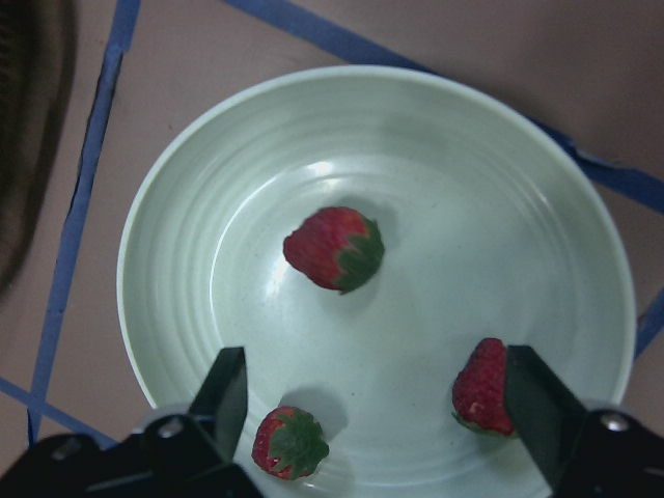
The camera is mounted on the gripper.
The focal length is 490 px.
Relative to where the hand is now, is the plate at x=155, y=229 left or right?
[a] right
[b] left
[b]
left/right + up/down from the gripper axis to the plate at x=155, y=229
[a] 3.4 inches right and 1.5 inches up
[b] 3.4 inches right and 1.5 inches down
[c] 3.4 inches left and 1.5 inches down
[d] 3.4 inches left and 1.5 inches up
[d]
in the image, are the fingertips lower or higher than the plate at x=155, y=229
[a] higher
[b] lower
[b]
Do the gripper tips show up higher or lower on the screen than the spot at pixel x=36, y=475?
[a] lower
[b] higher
[b]
